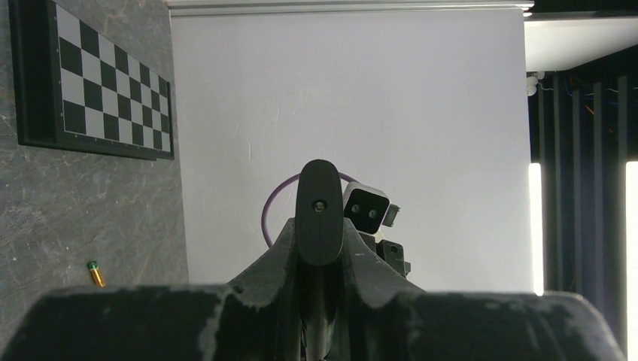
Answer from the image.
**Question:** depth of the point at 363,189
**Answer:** Roughly 31.7 cm

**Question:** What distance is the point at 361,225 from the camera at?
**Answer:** Roughly 31.8 cm

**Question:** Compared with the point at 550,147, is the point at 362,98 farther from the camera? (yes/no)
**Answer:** No

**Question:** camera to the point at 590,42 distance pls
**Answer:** Roughly 152.7 cm

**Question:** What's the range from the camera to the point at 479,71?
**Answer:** Roughly 87.4 cm

